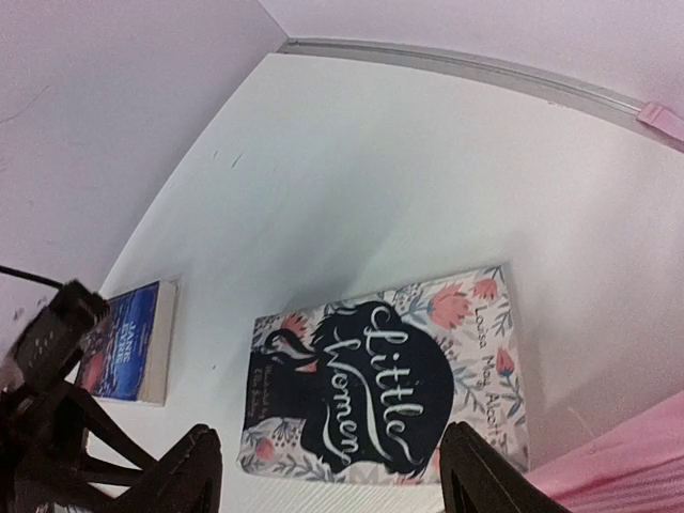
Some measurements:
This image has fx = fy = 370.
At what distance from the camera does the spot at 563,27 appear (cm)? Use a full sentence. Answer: The range from the camera to the spot at 563,27 is 22.8 cm.
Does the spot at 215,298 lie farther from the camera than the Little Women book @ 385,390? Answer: yes
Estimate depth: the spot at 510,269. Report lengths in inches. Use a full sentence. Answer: In this image, the depth of the spot at 510,269 is roughly 9.1 in.
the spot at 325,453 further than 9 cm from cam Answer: yes
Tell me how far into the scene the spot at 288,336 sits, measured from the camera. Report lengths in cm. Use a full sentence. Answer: The spot at 288,336 lies at roughly 27.6 cm from the camera.
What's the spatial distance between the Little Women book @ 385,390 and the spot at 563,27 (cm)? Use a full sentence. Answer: Measured in 3D, the distance from the Little Women book @ 385,390 to the spot at 563,27 is 32.3 cm.
